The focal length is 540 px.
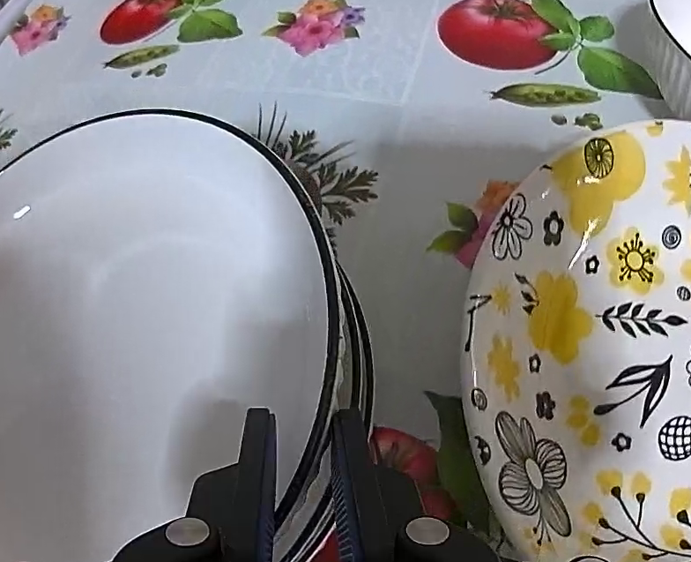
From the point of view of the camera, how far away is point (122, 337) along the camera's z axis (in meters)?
0.17

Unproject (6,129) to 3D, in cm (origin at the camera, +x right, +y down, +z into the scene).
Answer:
(-22.9, -10.6, 30.8)

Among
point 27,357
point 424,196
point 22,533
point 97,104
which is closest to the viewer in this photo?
point 22,533

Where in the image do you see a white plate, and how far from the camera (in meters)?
[120, 303], 0.171 meters

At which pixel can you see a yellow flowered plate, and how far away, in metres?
(689, 375), 0.167 metres

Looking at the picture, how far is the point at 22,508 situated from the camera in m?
0.14

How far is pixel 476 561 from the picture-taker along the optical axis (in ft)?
0.23

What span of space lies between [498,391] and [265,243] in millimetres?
80

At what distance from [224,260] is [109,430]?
66 millimetres

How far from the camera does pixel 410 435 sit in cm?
18.4

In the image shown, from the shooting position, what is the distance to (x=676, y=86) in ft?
0.60

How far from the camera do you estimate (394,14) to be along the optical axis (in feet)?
0.94

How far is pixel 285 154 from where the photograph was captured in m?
0.25

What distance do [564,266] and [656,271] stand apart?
0.142ft

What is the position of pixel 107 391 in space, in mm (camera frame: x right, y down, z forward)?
(-77, 36, 162)

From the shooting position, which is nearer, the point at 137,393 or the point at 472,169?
the point at 137,393

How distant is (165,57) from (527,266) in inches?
10.08

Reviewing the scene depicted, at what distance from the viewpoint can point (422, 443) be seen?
18.2cm

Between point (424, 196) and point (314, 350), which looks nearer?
point (314, 350)
